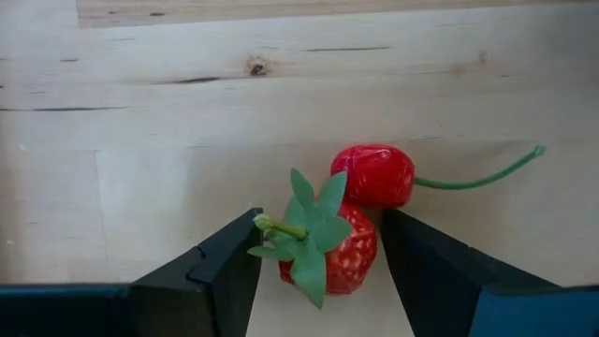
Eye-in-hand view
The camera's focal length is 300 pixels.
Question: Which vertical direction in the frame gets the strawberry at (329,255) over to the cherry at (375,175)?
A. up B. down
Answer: A.

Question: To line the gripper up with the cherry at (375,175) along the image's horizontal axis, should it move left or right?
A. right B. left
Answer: A.

